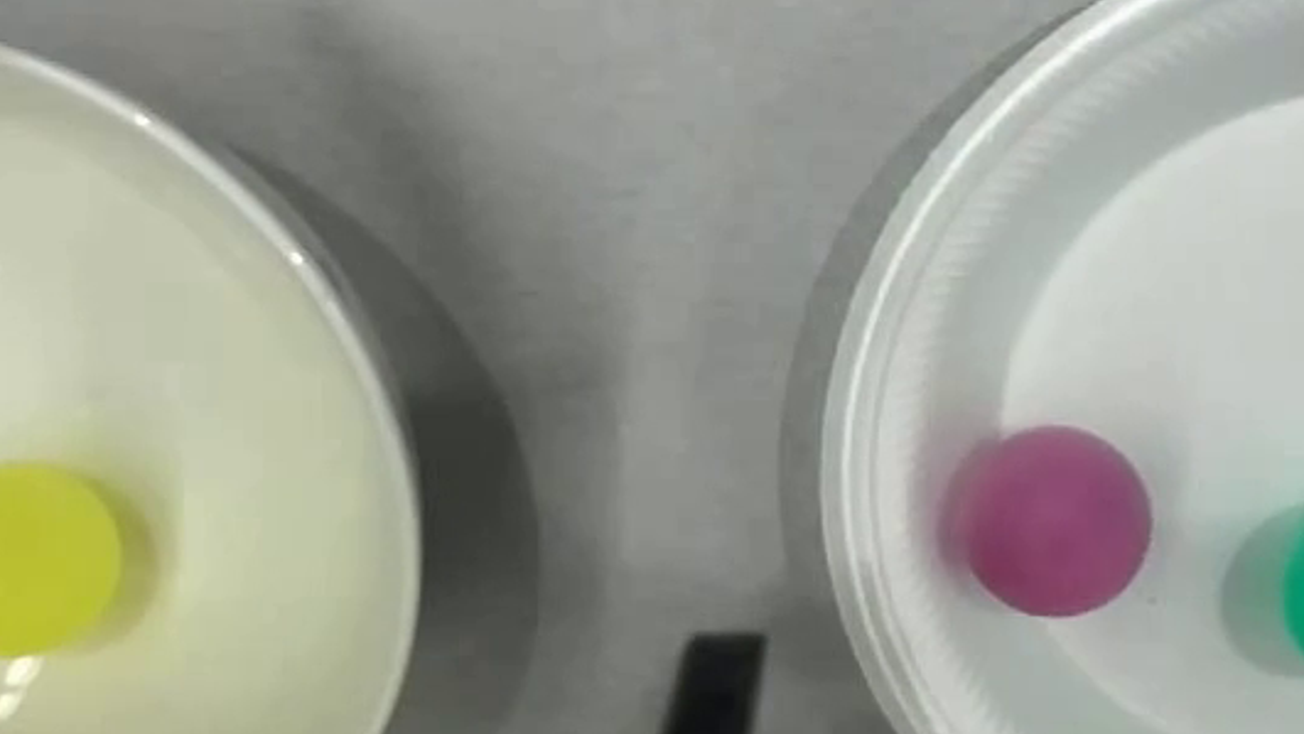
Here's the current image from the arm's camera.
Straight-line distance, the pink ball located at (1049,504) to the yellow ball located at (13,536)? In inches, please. It's about 8.2in.
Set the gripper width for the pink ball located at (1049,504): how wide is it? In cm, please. Something like 4.1cm.
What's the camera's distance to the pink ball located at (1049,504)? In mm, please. Its depth is about 359mm.
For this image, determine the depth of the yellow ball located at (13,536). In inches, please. It's roughly 14.2in from the lens.
